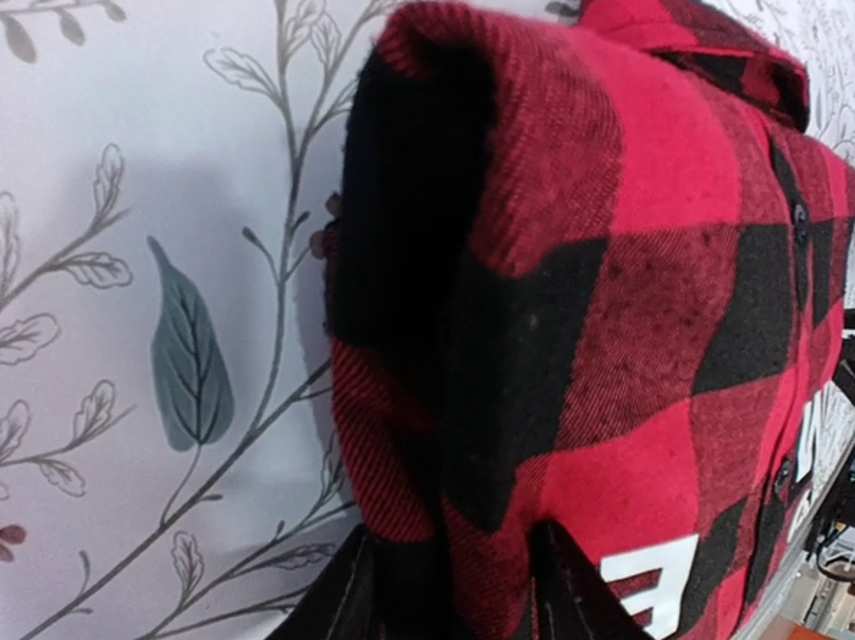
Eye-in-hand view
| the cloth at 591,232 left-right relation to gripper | right |
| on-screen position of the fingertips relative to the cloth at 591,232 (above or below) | below |
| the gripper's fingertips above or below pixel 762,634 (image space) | above |
